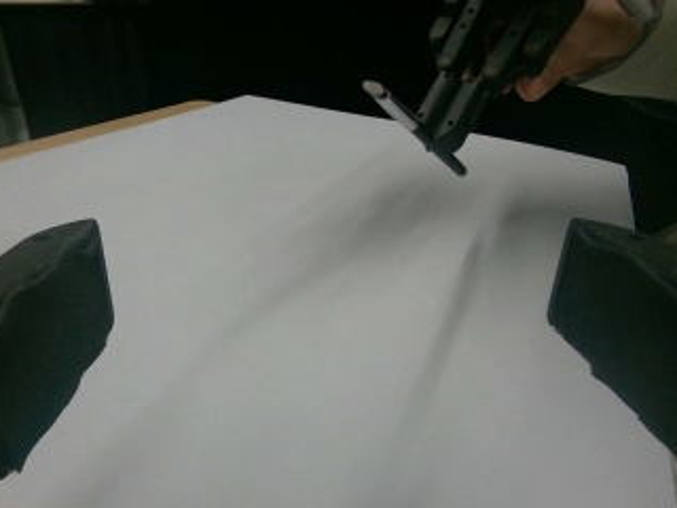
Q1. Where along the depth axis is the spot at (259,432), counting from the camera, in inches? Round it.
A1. 7

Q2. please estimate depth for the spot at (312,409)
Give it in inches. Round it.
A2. 7

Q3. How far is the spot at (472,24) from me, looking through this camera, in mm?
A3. 275

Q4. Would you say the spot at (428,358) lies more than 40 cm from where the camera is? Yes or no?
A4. no

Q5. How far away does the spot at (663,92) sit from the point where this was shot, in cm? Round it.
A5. 33

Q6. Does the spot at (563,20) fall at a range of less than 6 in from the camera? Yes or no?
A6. no

